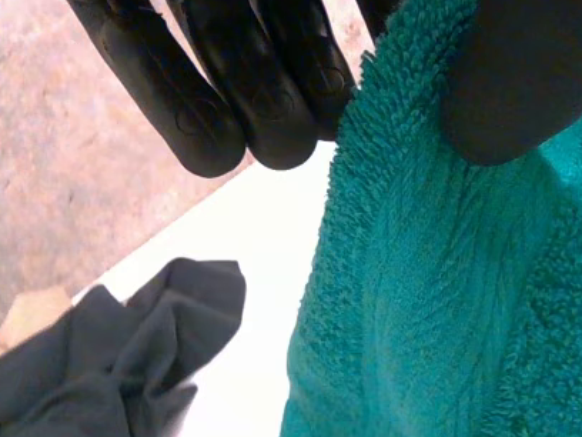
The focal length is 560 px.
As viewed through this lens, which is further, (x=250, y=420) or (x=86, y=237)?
(x=86, y=237)

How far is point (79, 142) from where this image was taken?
0.654 m

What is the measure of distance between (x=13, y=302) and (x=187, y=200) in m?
0.226

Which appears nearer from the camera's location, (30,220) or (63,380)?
(63,380)

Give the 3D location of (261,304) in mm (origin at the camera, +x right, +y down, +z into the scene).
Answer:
(-24, 73, 493)

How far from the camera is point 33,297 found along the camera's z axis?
2.085 ft

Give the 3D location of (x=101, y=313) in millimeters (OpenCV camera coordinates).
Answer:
(-148, 74, 466)

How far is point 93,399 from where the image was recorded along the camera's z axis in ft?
1.257

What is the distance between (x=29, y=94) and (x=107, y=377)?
35.9 cm

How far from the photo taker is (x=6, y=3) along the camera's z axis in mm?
576

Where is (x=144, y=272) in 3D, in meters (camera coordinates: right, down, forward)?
(-0.164, 0.059, 0.658)

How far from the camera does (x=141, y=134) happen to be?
0.682 meters

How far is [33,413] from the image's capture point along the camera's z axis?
15.05 inches

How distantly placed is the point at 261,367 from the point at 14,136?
38.8cm

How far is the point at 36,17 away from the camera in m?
0.592

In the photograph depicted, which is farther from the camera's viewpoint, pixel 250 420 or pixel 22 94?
pixel 22 94

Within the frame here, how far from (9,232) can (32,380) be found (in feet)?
0.946

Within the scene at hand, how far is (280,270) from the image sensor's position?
517 mm

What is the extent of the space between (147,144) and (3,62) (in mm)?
172

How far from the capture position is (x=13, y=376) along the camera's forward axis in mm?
429

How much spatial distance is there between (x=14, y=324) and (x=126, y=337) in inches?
8.78
